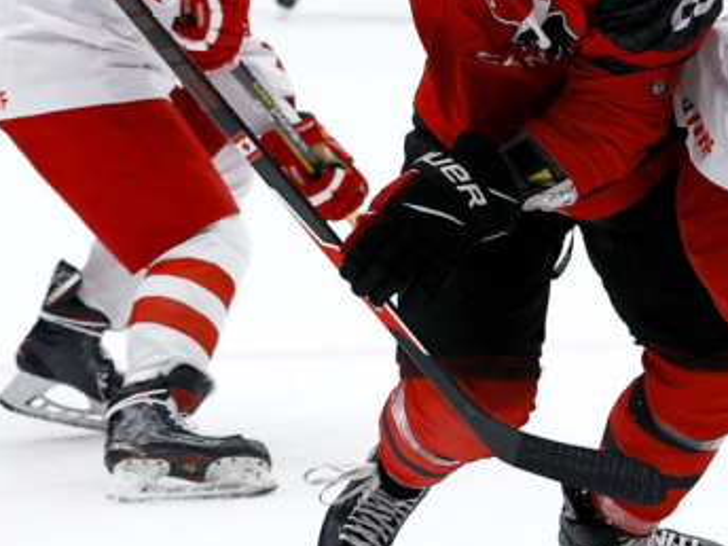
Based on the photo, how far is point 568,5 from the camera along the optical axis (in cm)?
463

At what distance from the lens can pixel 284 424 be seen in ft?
24.3

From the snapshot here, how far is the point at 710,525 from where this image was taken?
612cm

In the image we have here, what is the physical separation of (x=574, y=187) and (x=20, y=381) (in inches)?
113

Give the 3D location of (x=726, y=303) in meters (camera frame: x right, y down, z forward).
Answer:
(0.35, 0.03, 4.61)

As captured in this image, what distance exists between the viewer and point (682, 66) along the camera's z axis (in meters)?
4.82

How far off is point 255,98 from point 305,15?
469 inches

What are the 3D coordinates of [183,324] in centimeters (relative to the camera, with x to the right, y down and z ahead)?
(-25, 7, 669)

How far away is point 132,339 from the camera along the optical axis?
22.0 ft

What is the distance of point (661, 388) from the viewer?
206 inches

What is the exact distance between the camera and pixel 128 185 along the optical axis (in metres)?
6.87

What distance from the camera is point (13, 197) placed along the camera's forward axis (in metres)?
11.3

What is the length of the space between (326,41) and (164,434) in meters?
10.2

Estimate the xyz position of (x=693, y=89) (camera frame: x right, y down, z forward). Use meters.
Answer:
(0.33, -0.18, 4.78)

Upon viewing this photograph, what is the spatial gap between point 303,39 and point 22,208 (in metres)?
5.82

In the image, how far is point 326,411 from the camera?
7.57m

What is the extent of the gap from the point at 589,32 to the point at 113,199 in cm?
231
